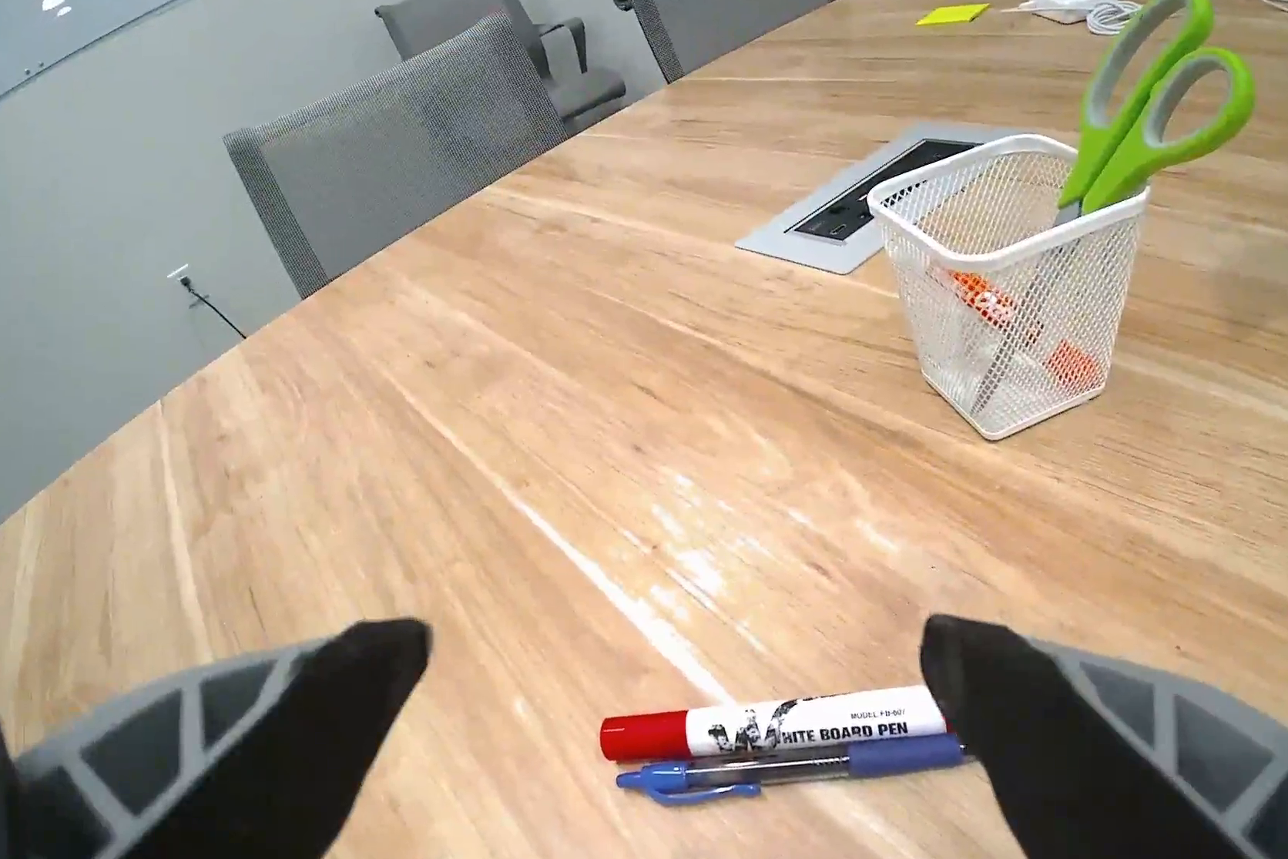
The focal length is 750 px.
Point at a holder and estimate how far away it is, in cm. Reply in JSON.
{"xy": [1010, 300], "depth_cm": 30.1}
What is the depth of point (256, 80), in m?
2.120
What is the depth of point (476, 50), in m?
1.029
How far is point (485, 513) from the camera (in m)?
0.437
